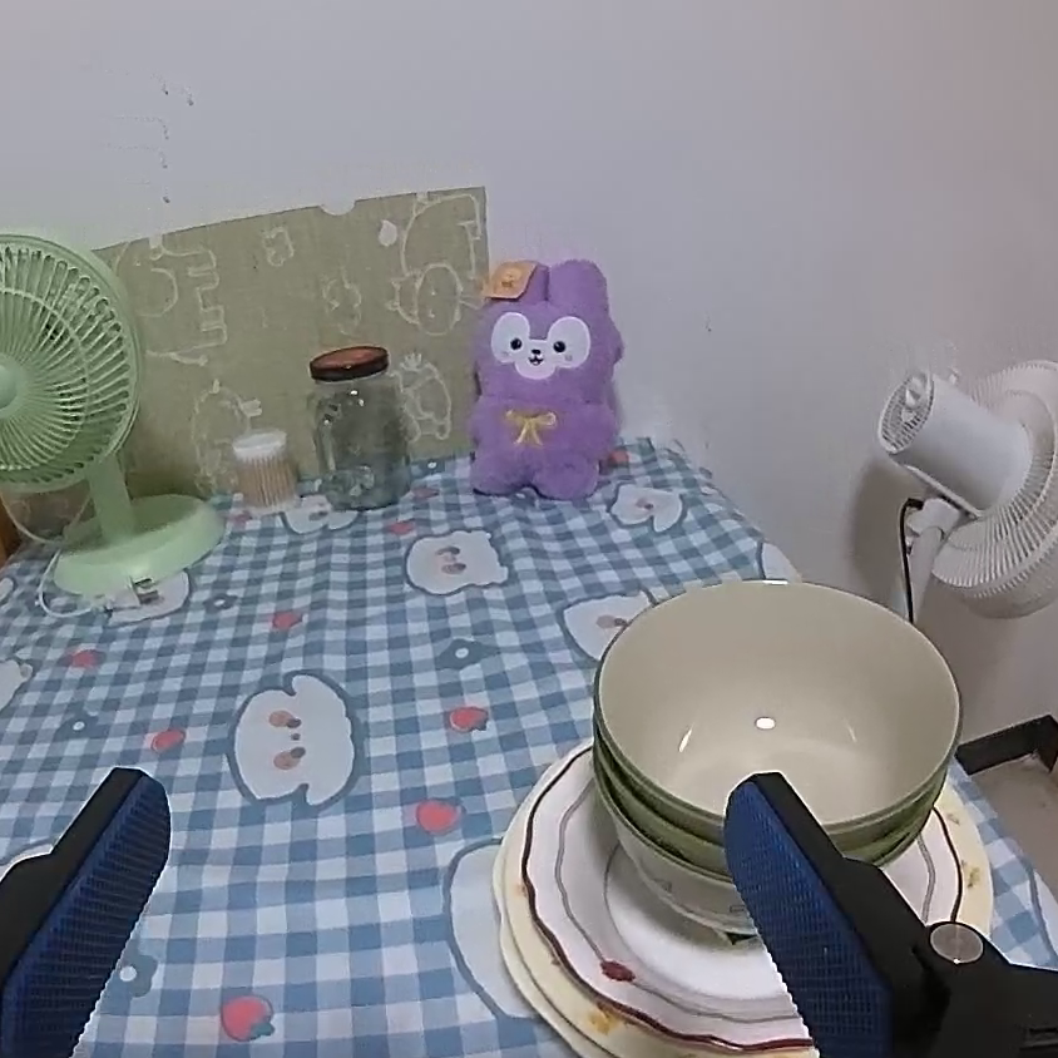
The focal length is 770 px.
Q1. If a person looks straight into the lens, is the white fan at (1018, 453) on their left side relative to the green fan at (15, 345)?
A1. yes

Q2. If the camera turned away from the white fan at (1018, 453) by mistake, from which edge of the view would the white fan at (1018, 453) leave, left or right?
A2. right

